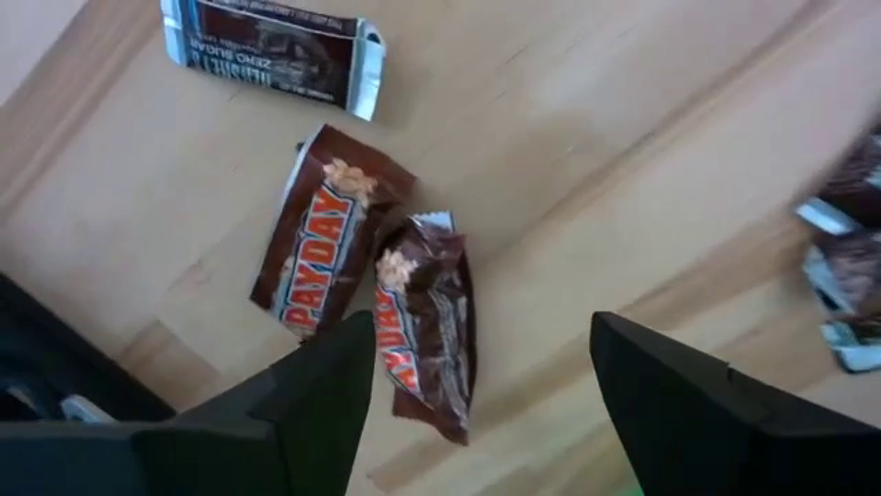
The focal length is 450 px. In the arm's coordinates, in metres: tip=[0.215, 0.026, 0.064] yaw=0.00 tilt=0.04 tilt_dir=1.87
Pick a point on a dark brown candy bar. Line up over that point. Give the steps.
Dark brown candy bar: pixel (423, 312)
Where the gripper would land: (472, 242)
Gap right in the image ≈ -0.020 m
Gap up in the image ≈ -0.021 m
Image right, in the arm's axes = (cos(yaw), sin(yaw)) = (cos(0.00), sin(0.00)) = (1.000, 0.000)
Image up, in the arm's axes = (-sin(yaw), cos(yaw)) = (0.000, 1.000)
Move = gap right · image right + gap up · image up = -0.020 · (1.000, 0.000) + (-0.021) · (0.000, 1.000) = (-0.020, -0.021) m
Target = tip + move = (0.215, 0.026) + (-0.020, -0.021) = (0.195, 0.005) m
Distance to move = √((-0.020)² + (-0.021)²) = 0.029 m
Lined up before the move (within 0.02 m)? 0.029 ≥ 0.02, so no
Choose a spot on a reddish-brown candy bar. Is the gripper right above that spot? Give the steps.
Reddish-brown candy bar: pixel (350, 183)
Where the gripper would land: (472, 242)
Gap right in the image ≈ -0.044 m
Gap up in the image ≈ 0.027 m
Image right, in the arm's axes = (cos(yaw), sin(yaw)) = (cos(0.00), sin(0.00)) = (1.000, 0.000)
Image up, in the arm's axes = (-sin(yaw), cos(yaw)) = (0.000, 1.000)
Move = gap right · image right + gap up · image up = -0.044 · (1.000, 0.000) + 0.027 · (0.000, 1.000) = (-0.044, 0.027) m
Target = tip + move = (0.215, 0.026) + (-0.044, 0.027) = (0.171, 0.053) m
Distance to move = √((-0.044)² + 0.027²) = 0.052 m
Lined up (within 0.02 m)? 0.052 ≥ 0.02, so no
